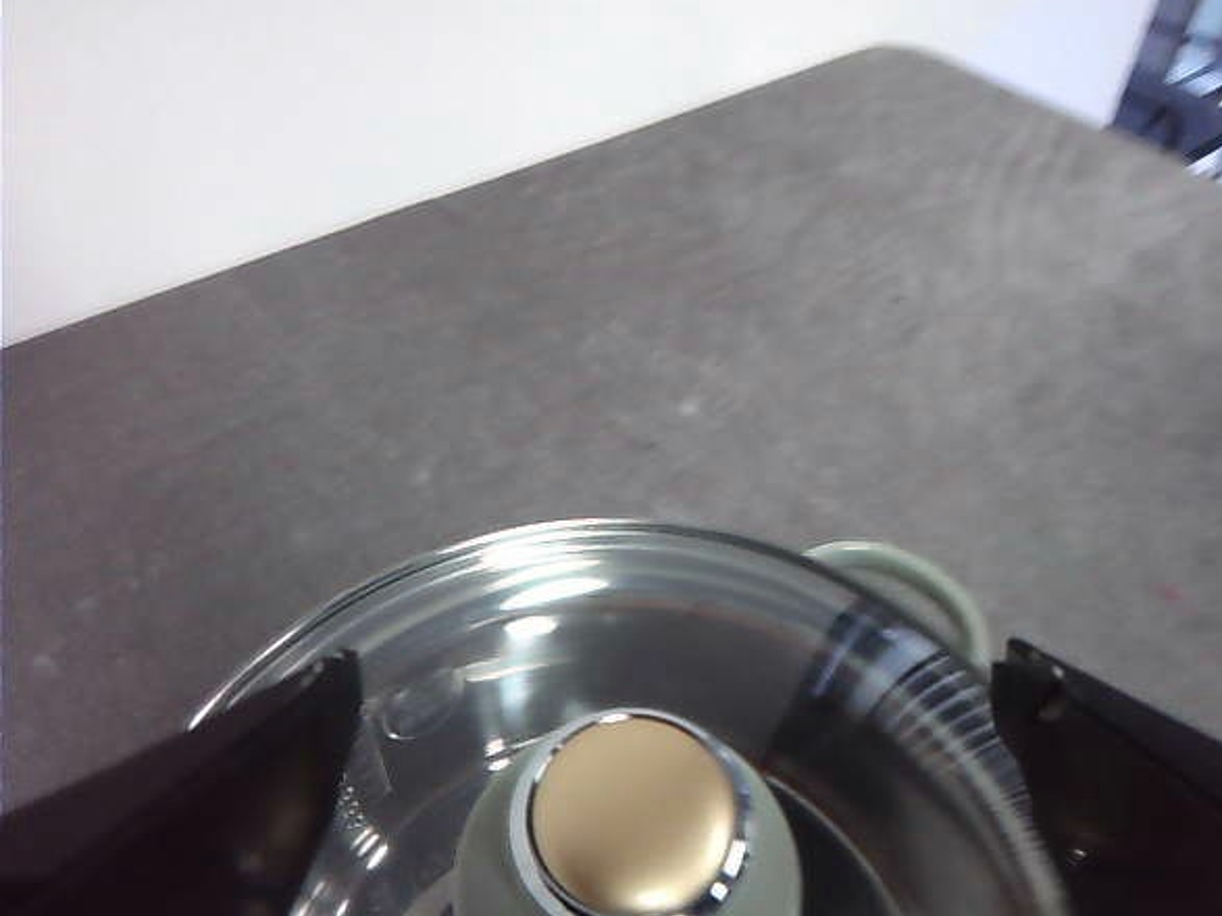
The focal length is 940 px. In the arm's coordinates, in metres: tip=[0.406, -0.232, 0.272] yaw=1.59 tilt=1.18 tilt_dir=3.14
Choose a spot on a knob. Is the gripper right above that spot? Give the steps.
Knob: at (635, 827)
Spot straight below the gripper: (667, 869)
Offset right in the image ≈ -0.006 m
Offset up in the image ≈ 0.007 m
Image right, in the arm's axes = (cos(yaw), sin(yaw)) = (cos(1.59), sin(1.59)) = (-0.019, 1.000)
Image up, in the arm's axes = (-sin(yaw), cos(yaw)) = (-1.000, -0.019)
Move = offset right · image right + offset up · image up = -0.006 · (-0.019, 1.000) + 0.007 · (-1.000, -0.019) = (-0.007, -0.006) m
New position = tip + move = (0.406, -0.232) + (-0.007, -0.006) = (0.399, -0.238) m
Length of the move = √((-0.007)² + (-0.006)²) = 0.009 m
Lined up (within 0.02 m)? 0.009 < 0.02, so yes
